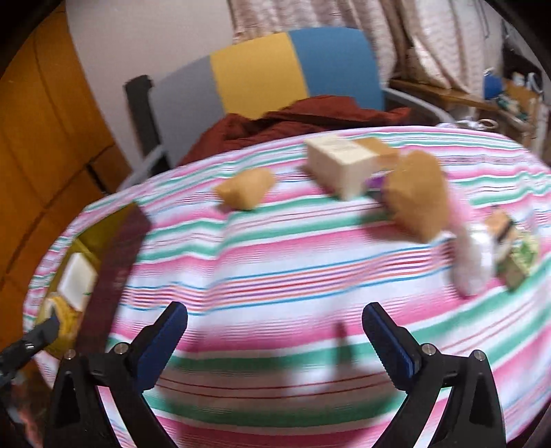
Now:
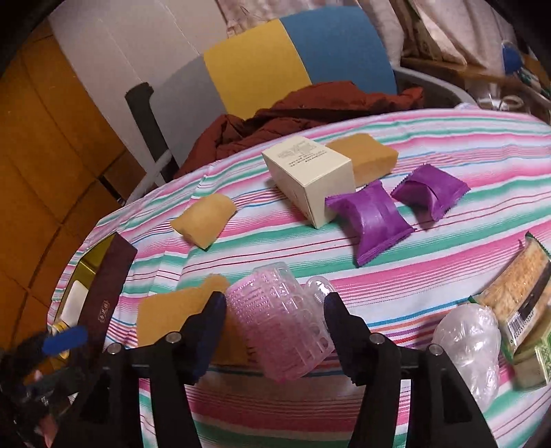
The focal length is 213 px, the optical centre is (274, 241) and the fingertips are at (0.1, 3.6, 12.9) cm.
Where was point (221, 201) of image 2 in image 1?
[265, 173]
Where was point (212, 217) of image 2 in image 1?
[259, 185]
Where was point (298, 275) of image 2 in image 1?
[348, 224]
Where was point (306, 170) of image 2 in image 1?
[347, 154]
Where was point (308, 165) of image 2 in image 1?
[348, 152]
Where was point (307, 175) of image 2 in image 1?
[350, 157]
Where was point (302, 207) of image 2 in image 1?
[335, 183]
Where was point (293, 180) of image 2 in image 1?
[334, 161]
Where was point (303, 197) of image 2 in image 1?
[341, 175]
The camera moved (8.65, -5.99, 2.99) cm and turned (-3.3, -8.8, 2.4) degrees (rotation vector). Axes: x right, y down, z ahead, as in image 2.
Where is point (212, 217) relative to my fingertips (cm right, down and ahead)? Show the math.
In image 1: (259, 185)
Lens distortion: small
With the camera's turn undone = (259, 185) rotated by (3.3, 8.8, -2.4) degrees = (289, 172)
Disparity in x = 289 - 212 = 77 px
Pixels from centre = 289 - 274 = 15 px
Depth = (focal length * move right - pixels from centre * move ahead) / disparity = (213 * 8.65 - 15 * 2.99) / 77 = (1842.45 - 44.85) / 77 = 1797.6 / 77 = 23.3 cm
Right of the camera = (x - centre x) * depth / focal length = (212 - 274) * 23.3 / 213 = -6.8 cm
Down from the camera = (y - centre y) * depth / focal length = (217 - 241) * 23.3 / 213 = -2.6 cm
Offset = (right, down, depth) - fingertips = (-6.8, -2.6, 23.3) - (0.1, 3.6, 12.9) = (-6.9, -6.2, 10.4) cm
Between the fingers? no
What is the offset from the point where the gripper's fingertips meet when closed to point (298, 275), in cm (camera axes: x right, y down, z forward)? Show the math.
In image 1: (348, 224)
Lens distortion: small
With the camera's turn undone = (348, 224) rotated by (3.3, 8.8, -2.4) degrees = (387, 206)
Disparity in x = 387 - 298 = 89 px
Pixels from centre = 387 - 274 = 113 px
Depth = (focal length * move right - pixels from centre * move ahead) / disparity = (213 * 8.65 - 113 * 2.99) / 89 = (1842.45 - 337.87) / 89 = 1504.58 / 89 = 16.9 cm
Right of the camera = (x - centre x) * depth / focal length = (298 - 274) * 16.9 / 213 = 1.9 cm
Down from the camera = (y - centre y) * depth / focal length = (275 - 241) * 16.9 / 213 = 2.7 cm
Offset = (right, down, depth) - fingertips = (1.9, 2.7, 16.9) - (0.1, 3.6, 12.9) = (1.8, -0.9, 4.0) cm
Between the fingers? no
